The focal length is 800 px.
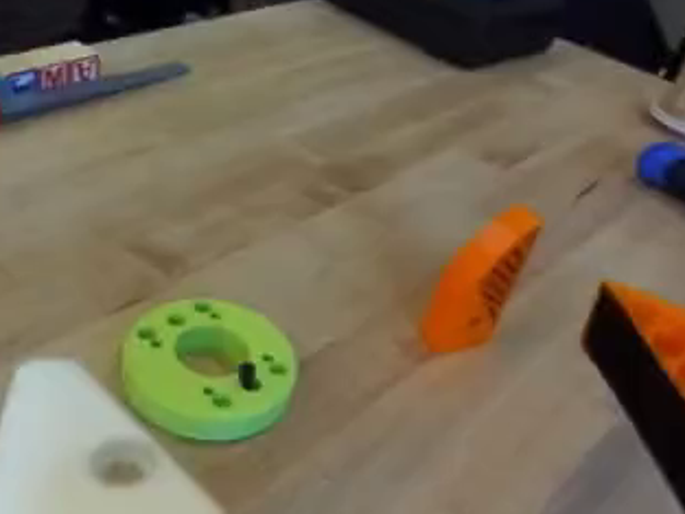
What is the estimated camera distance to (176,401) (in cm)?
36.3

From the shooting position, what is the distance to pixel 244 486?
357mm

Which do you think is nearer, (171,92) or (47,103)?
(47,103)

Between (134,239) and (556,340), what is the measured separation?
0.872ft

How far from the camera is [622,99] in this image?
87.6 cm

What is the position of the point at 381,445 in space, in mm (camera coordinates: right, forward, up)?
(18, 400, -93)

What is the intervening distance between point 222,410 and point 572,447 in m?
0.19

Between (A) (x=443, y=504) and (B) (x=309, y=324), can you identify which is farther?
(B) (x=309, y=324)

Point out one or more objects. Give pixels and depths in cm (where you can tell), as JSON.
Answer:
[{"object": "lime-green disc", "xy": [211, 366], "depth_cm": 40.8}, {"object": "plain white holder", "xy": [86, 497]}]

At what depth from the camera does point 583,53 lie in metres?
0.97

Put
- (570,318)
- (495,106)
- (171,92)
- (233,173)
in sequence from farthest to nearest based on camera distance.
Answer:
(495,106), (171,92), (233,173), (570,318)

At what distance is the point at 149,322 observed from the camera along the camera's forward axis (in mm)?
400

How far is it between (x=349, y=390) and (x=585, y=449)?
12.4 centimetres

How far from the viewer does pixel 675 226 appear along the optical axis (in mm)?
663

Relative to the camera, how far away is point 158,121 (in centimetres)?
62.5

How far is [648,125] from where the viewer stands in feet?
2.71

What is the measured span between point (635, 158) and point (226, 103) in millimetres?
367

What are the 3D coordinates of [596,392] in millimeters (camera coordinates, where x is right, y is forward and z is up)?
(140, 472, -76)
